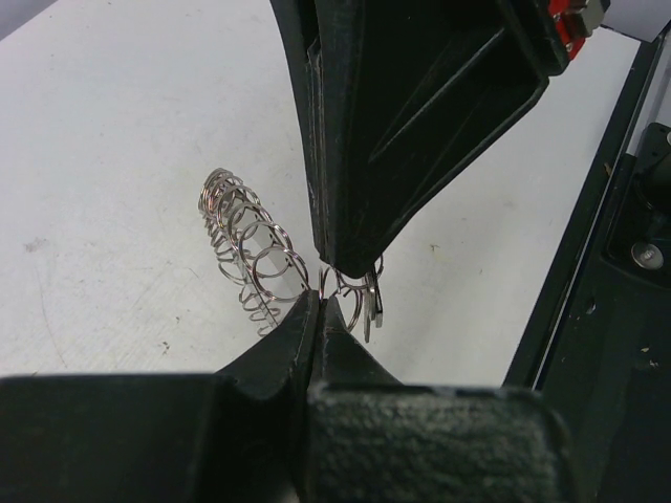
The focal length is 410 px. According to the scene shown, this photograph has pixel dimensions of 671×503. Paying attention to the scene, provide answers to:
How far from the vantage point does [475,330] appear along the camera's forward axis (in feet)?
1.202

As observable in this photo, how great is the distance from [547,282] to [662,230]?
130mm

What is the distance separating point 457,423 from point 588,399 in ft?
1.272

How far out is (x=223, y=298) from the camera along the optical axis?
1.230 ft

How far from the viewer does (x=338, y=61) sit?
9.9cm

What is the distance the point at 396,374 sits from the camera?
13.73 inches

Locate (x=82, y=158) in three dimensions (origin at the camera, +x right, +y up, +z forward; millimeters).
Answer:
(-270, 105, 439)

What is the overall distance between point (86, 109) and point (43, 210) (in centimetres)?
13.5

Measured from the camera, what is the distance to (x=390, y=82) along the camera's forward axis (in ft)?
0.339

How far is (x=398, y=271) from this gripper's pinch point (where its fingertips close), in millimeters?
249

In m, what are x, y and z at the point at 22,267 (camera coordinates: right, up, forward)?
(-0.294, -0.011, 0.385)

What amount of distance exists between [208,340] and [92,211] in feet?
0.610

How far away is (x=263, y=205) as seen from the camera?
1.368 ft

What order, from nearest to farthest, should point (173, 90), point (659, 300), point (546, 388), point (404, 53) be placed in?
1. point (404, 53)
2. point (546, 388)
3. point (659, 300)
4. point (173, 90)

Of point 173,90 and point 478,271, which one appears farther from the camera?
point 173,90

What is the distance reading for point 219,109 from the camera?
0.471 meters

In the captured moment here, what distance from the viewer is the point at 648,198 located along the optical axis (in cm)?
41.2

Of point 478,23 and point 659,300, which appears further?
point 659,300

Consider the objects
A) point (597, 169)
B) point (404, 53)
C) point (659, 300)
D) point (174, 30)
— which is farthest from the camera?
point (174, 30)

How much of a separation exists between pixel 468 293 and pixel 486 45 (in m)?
0.301

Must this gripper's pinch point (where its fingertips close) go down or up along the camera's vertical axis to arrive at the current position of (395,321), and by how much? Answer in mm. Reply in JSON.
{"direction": "down", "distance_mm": 41}

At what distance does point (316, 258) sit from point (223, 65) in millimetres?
285

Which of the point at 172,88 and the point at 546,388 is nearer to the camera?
the point at 546,388

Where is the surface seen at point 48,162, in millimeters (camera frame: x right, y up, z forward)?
(-305, 100, 436)

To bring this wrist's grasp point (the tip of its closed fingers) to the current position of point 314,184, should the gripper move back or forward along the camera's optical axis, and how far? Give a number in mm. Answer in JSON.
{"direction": "back", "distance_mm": 23}

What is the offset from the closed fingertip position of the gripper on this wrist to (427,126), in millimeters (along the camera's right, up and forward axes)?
(31, 53, -36)

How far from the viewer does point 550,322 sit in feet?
1.228
